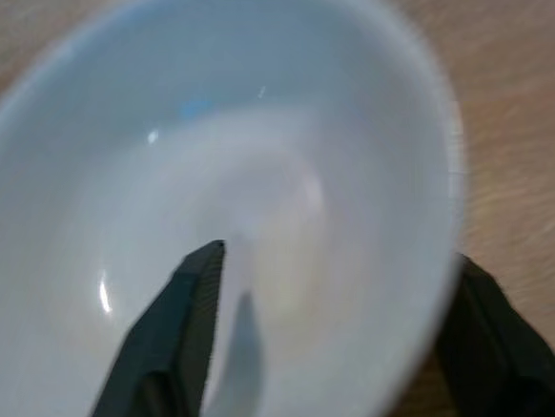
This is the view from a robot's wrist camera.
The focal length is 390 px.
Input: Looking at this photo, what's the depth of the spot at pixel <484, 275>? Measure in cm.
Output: 8.0 centimetres.
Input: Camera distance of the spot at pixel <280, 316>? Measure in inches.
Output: 4.4 inches.
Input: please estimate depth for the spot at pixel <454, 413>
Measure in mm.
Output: 80 millimetres.
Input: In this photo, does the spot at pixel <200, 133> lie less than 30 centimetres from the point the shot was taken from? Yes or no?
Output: Yes.
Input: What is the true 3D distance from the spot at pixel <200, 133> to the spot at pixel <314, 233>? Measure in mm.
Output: 57 millimetres.
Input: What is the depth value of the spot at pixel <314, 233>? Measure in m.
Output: 0.122 metres.
